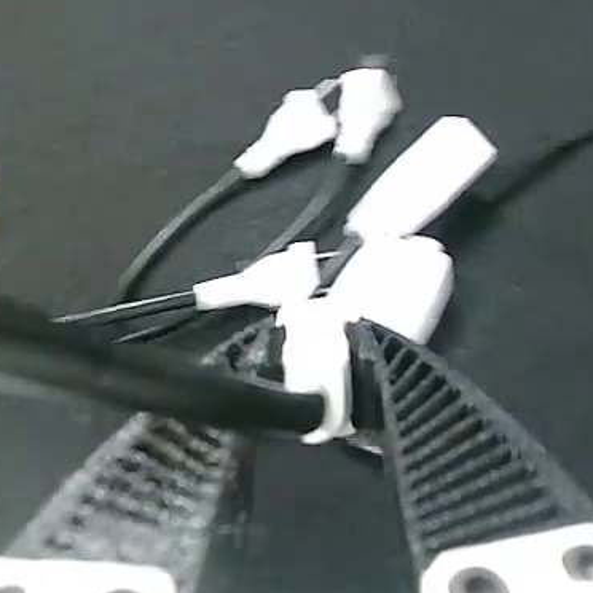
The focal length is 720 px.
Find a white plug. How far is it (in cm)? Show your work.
Position in the image: (281, 278)
Edge pixels: (205, 310), (317, 263)
Span in pixels = sqrt((317 - 205)**2 + (310 - 263)**2) = 121 px
Real span ~ 4.1 cm
Distance = focal length * real span / span in pixels = 720 * 4.1 / 121 = 24.4 cm
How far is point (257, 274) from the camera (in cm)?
24.6
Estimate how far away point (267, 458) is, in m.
0.22
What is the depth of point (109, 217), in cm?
28.0
